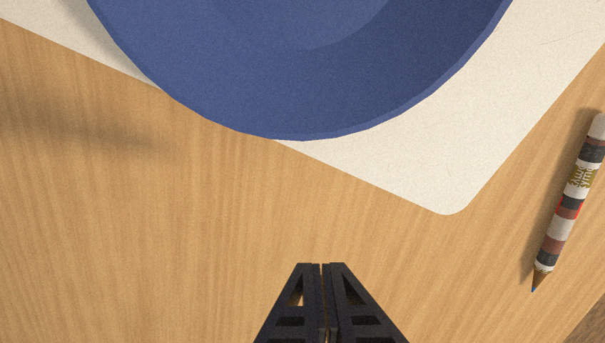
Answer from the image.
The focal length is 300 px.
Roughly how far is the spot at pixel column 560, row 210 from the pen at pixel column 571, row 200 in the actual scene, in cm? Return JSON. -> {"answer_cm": 0.8}
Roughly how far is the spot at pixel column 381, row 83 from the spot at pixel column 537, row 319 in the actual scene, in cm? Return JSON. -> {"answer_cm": 20.3}
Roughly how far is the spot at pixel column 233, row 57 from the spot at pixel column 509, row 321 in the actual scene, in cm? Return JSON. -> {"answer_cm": 23.9}
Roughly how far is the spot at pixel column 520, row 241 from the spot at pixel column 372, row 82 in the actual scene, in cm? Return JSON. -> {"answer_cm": 13.7}
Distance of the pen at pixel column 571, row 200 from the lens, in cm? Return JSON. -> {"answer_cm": 15.3}
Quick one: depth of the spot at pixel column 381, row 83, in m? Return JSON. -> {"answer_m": 0.119}
